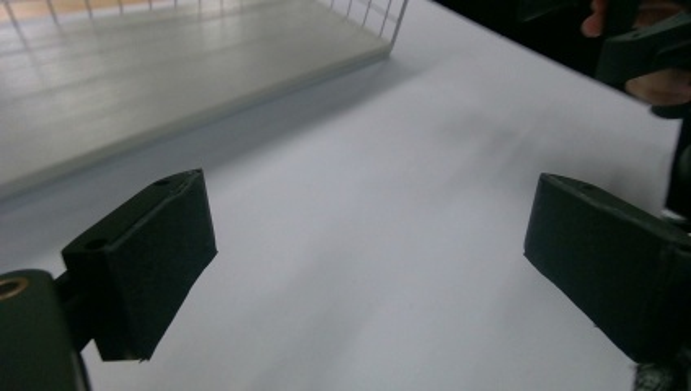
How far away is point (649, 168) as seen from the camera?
0.361m

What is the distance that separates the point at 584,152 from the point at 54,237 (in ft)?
1.414

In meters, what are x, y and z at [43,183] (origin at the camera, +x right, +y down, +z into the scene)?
(-0.164, -0.007, 0.190)

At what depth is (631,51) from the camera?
0.169m

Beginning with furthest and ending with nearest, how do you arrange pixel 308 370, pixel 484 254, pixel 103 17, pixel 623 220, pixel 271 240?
pixel 103 17 > pixel 484 254 > pixel 271 240 > pixel 308 370 > pixel 623 220

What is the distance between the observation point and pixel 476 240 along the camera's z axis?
0.241 m

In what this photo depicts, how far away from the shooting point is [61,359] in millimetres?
43

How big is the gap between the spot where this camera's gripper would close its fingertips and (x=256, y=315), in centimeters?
9.9

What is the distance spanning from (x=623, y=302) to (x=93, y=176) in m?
0.247

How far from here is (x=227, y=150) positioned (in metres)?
0.245

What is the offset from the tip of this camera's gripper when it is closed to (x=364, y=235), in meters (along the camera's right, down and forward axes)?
(0.002, 0.023, 0.110)

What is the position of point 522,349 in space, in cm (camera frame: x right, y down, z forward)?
(9.7, 8.5, 19.3)

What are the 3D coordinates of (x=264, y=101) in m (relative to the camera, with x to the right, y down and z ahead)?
(-0.066, -0.077, 0.289)

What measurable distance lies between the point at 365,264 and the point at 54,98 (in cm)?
22.4

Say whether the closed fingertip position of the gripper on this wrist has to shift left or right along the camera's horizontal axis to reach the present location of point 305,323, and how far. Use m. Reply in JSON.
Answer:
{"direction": "left", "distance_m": 0.030}

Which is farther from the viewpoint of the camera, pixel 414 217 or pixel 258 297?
pixel 414 217

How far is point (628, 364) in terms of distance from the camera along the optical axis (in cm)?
20.3

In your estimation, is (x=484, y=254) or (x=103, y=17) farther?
(x=103, y=17)

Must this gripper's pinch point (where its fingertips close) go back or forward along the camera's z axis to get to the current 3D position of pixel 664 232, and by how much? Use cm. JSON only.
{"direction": "back", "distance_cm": 4.6}

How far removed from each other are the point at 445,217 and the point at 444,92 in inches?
7.06

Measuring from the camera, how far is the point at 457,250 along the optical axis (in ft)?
0.758

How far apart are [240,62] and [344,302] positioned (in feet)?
0.725

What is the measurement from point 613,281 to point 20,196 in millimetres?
256

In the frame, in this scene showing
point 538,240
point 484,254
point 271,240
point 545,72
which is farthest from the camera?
point 545,72

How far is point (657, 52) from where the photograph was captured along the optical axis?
0.168 meters

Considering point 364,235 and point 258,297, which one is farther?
point 364,235

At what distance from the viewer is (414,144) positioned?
0.299 metres
